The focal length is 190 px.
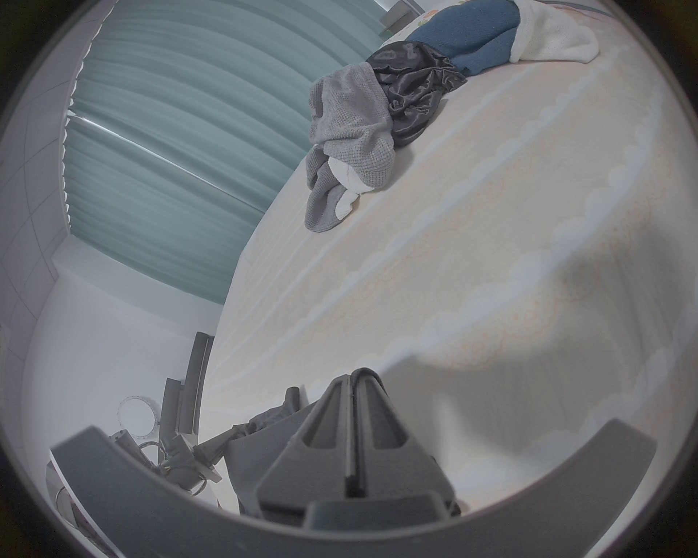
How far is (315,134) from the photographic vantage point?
0.770 feet

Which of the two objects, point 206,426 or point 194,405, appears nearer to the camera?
point 206,426

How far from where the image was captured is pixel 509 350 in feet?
0.220

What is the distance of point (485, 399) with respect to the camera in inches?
2.59

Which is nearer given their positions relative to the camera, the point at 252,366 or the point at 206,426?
the point at 252,366

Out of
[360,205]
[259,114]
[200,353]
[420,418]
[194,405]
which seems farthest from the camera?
[200,353]

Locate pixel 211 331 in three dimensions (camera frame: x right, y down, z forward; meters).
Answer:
(-1.777, 0.674, 2.053)

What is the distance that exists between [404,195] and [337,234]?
0.095 meters

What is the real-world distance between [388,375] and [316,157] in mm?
326

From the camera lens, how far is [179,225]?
1369 mm

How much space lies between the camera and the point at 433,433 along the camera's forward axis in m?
0.075

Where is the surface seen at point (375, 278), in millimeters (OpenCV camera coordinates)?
(22, -1, 152)

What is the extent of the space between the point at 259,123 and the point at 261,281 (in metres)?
1.227

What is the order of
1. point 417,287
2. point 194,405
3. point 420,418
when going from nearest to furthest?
point 420,418 < point 417,287 < point 194,405

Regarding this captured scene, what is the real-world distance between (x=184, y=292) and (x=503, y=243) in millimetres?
2970

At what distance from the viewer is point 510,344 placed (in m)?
0.068

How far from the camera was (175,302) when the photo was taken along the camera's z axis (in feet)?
6.098

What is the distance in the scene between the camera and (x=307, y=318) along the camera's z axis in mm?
208

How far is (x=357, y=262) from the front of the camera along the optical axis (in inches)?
7.01

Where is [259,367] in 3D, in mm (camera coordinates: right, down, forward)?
(-140, 139, 264)

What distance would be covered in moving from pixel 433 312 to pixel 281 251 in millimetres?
367

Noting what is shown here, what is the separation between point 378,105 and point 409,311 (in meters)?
0.252
